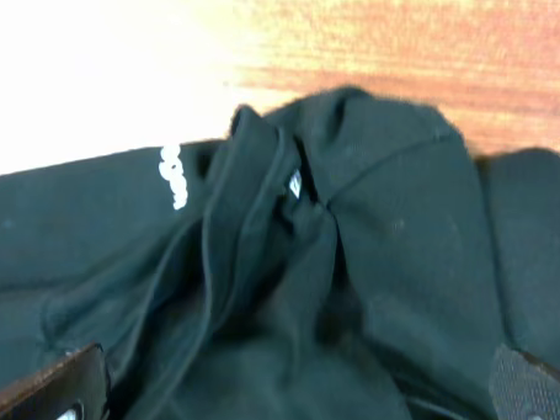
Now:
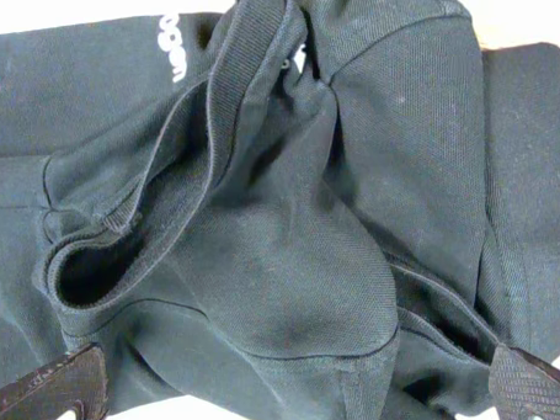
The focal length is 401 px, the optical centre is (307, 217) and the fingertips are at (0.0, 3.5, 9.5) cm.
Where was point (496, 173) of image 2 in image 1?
[509, 287]
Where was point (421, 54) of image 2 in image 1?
[416, 178]
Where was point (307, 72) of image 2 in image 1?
[304, 196]
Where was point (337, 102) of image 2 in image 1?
[337, 225]
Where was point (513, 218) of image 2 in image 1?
[535, 333]
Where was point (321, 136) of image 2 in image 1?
[322, 261]
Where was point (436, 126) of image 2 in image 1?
[439, 248]
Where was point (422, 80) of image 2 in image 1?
[420, 204]
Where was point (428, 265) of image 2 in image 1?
[448, 389]
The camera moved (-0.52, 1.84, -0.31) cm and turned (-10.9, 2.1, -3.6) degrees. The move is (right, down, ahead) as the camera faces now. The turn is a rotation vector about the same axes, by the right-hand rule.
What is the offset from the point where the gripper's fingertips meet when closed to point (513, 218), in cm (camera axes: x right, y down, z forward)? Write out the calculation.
In image 1: (535, 333)
Lens distortion: small
Without the rotation = (535, 333) rotated by (10.9, -2.1, 3.6) degrees = (503, 265)
Disparity in y = 265 − 218 = 47 px
Pixels from centre = 265 − 217 = 48 px
Depth = (focal length × move down − pixels from centre × move ahead) / disparity = (401 × 1.84 − 48 × (-0.31)) / 47 = (737.84 − (-14.88)) / 47 = 752.72 / 47 = 16.0 cm
Right of the camera = (x − centre x) × depth / focal length = (513 − 307) × 16.0 / 401 = 8.2 cm
Down from the camera = (y − centre y) × depth / focal length = (218 − 217) × 16.0 / 401 = 0.0 cm
Offset = (right, down, depth) − fingertips = (8.2, 0.0, 16.0) − (0.0, 3.5, 9.5) = (8.2, -3.5, 6.5) cm
Between the fingers? no
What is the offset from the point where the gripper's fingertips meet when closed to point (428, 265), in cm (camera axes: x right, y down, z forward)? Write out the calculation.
In image 1: (448, 389)
Lens distortion: small
Without the rotation = (448, 389) rotated by (10.9, -2.1, 3.6) degrees = (416, 310)
Disparity in y = 310 − 265 = 45 px
Pixels from centre = 310 − 217 = 93 px
Depth = (focal length × move down − pixels from centre × move ahead) / disparity = (401 × 1.84 − 93 × (-0.31)) / 45 = (737.84 − (-28.83)) / 45 = 766.67 / 45 = 17.0 cm
Right of the camera = (x − centre x) × depth / focal length = (428 − 307) × 17.0 / 401 = 5.1 cm
Down from the camera = (y − centre y) × depth / focal length = (265 − 217) × 17.0 / 401 = 2.0 cm
Offset = (right, down, depth) − fingertips = (5.1, 2.0, 17.0) − (0.0, 3.5, 9.5) = (5.1, -1.5, 7.5) cm
Between the fingers? no
